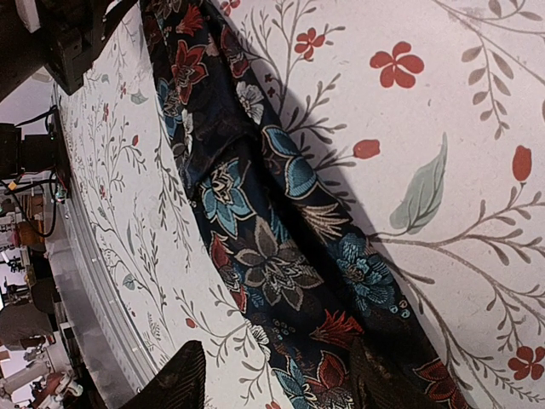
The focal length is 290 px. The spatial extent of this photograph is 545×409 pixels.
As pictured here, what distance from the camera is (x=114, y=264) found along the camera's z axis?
9.79 inches

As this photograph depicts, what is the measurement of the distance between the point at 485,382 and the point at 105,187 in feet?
0.987

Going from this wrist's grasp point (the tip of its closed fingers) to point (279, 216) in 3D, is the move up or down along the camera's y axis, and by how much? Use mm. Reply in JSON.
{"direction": "up", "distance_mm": 47}

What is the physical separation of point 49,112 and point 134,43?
1.188ft

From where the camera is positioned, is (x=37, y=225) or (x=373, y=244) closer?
(x=373, y=244)

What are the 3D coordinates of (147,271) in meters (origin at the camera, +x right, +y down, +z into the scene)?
(-0.093, 0.051, 0.198)

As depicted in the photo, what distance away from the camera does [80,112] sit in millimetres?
303

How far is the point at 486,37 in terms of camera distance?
5.9 centimetres

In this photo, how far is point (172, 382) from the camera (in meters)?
0.064

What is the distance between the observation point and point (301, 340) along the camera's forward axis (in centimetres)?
9.8

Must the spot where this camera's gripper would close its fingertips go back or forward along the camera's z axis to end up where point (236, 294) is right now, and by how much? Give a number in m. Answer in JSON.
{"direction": "forward", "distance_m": 0.020}

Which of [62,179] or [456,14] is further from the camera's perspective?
[62,179]

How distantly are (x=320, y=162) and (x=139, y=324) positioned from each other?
226 mm

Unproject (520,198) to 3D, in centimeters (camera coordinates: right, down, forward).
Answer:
(6.8, -0.1, 6.0)

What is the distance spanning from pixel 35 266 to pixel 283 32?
3323mm

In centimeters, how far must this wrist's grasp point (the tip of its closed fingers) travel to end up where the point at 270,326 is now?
1.2

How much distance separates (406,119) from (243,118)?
0.187 feet

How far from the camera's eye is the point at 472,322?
70mm

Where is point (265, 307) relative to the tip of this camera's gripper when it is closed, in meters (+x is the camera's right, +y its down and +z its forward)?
(-0.004, -0.013, 0.011)

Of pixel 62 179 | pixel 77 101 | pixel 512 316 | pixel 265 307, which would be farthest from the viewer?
pixel 62 179

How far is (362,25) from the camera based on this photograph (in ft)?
0.275

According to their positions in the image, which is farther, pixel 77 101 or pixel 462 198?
pixel 77 101

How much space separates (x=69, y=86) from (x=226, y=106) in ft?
0.407

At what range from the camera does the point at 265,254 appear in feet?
0.330

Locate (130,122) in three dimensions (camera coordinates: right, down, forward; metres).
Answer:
(-0.109, -0.061, 0.197)

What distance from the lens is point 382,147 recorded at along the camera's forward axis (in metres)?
0.086

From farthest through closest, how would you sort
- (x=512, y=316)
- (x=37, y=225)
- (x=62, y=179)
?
(x=37, y=225) > (x=62, y=179) > (x=512, y=316)
